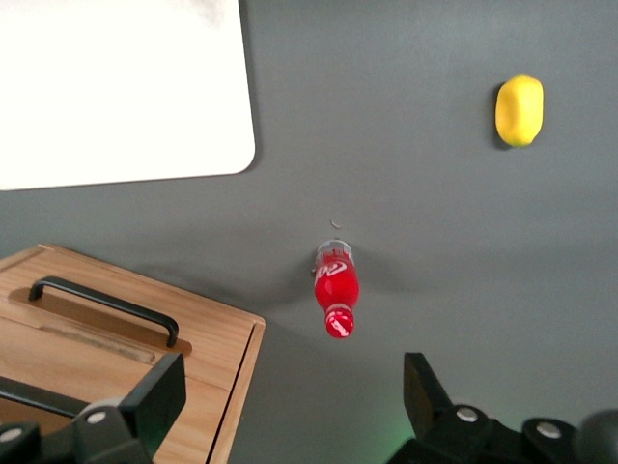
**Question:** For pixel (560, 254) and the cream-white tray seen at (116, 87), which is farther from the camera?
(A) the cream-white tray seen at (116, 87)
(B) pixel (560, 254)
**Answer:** (B) pixel (560, 254)

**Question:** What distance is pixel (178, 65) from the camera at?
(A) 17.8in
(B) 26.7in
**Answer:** (A) 17.8in

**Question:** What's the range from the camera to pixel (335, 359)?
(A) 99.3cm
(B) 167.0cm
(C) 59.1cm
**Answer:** (C) 59.1cm

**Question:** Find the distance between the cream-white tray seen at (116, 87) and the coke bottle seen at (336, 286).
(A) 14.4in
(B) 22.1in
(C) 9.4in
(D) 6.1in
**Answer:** (A) 14.4in

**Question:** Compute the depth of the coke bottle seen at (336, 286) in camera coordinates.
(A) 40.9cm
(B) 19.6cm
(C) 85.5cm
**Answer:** (A) 40.9cm

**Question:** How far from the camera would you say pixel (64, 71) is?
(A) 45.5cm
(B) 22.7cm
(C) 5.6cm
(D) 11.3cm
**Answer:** (A) 45.5cm

